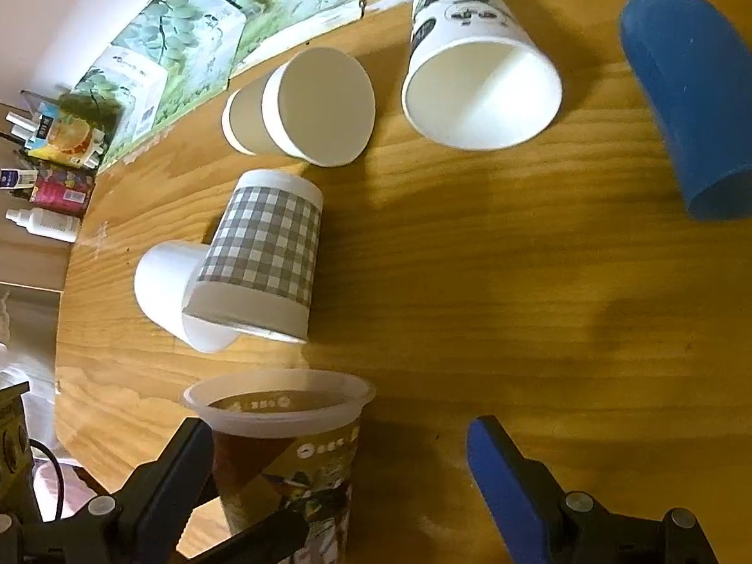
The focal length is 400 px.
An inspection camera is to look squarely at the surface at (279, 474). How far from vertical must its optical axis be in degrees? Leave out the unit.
44
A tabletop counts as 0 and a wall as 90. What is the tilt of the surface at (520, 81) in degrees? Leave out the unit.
80
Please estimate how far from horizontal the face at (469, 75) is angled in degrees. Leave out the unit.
88
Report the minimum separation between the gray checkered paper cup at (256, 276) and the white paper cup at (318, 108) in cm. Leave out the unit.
1.0
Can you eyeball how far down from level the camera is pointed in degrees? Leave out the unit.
59
